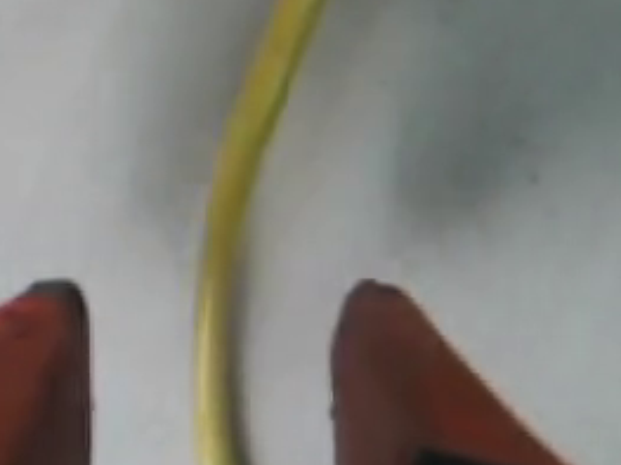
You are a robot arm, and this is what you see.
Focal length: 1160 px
**Question:** Tell me the distance between the spot at pixel column 518, row 359 and the spot at pixel column 298, row 350. Give it in metres. Roughly is fine.
**Answer:** 0.03 m

**Question:** Tell me the distance between the spot at pixel column 251, row 53 and the spot at pixel column 322, row 400. Give it in metres. Roughly is fine.
**Answer:** 0.04 m

**Question:** Tell me the distance between the spot at pixel column 492, row 156 and the spot at pixel column 246, row 213. Give it in metres. Roughly is fine.
**Answer:** 0.03 m

**Question:** How far back from the lens is the spot at pixel column 544, row 83, in metres? Roughly is fine.
**Answer:** 0.14 m

**Question:** Let me know the depth of the spot at pixel column 322, row 400. Give it in metres. Roughly is fine.
**Answer:** 0.15 m

